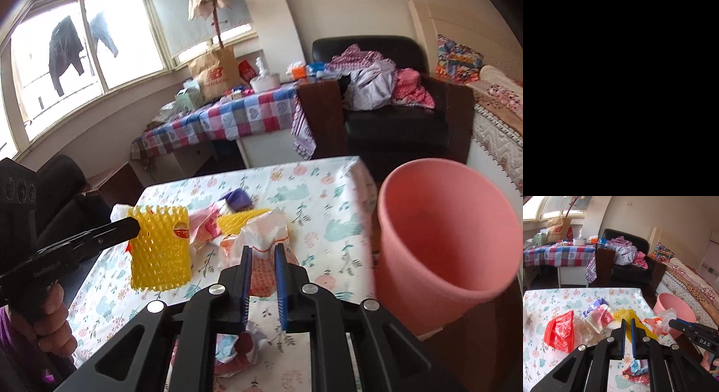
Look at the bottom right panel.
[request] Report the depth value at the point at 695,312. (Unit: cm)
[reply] 73.0
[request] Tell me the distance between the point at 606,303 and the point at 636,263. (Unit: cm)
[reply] 100.3
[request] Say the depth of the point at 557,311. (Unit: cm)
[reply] 23.6
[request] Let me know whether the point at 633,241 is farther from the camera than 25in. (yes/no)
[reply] Yes.
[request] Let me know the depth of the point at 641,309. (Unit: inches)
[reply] 13.7
